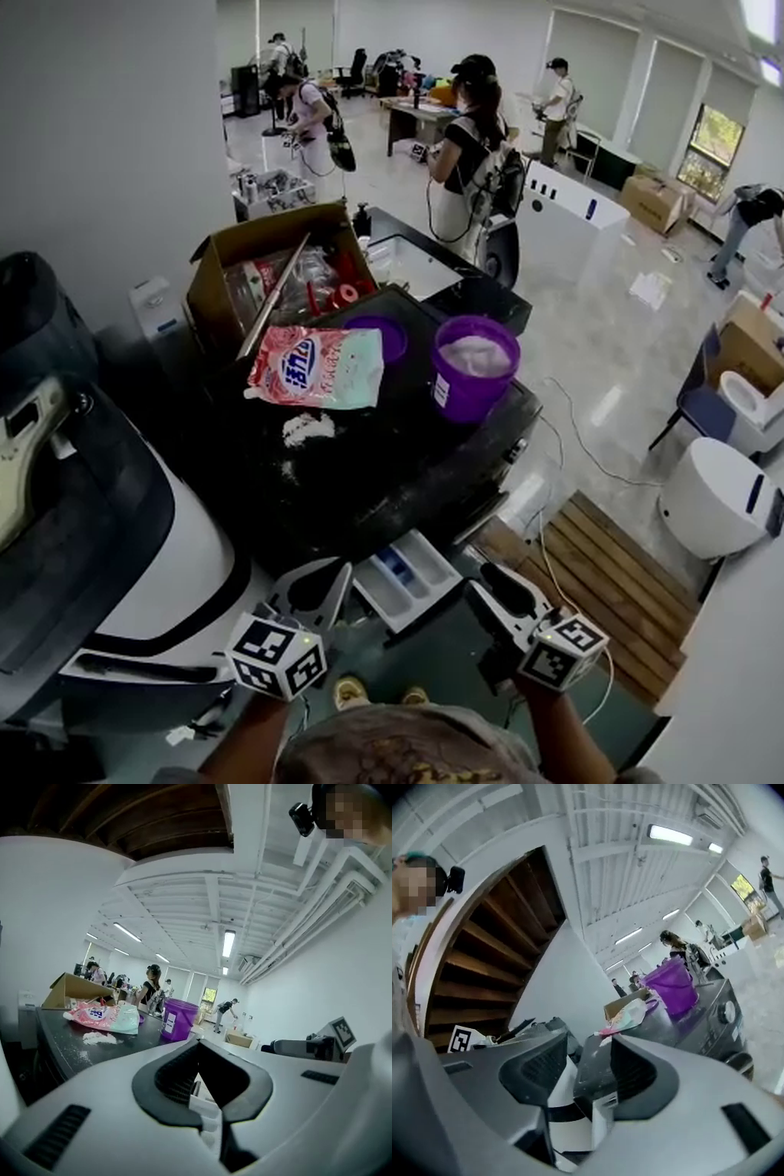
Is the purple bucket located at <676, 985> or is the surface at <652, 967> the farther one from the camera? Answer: surface at <652, 967>
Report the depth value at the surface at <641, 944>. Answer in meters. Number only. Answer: 4.51
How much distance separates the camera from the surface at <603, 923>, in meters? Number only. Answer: 2.72
